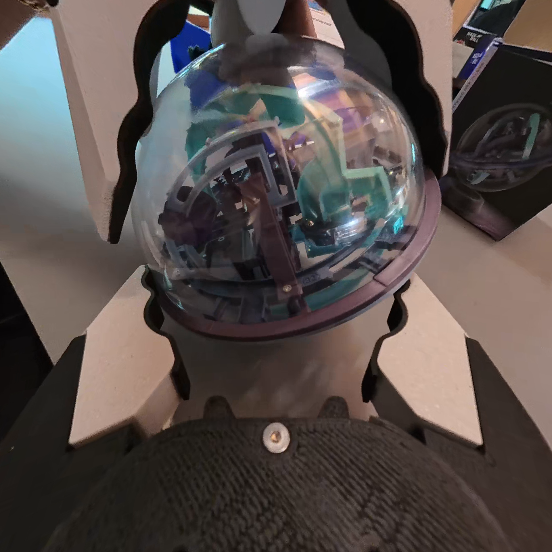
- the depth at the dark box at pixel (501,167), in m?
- 0.293 m, roughly.
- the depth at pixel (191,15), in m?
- 0.617 m, roughly.
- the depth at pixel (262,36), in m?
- 0.098 m, roughly.
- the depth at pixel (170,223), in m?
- 0.093 m, roughly.
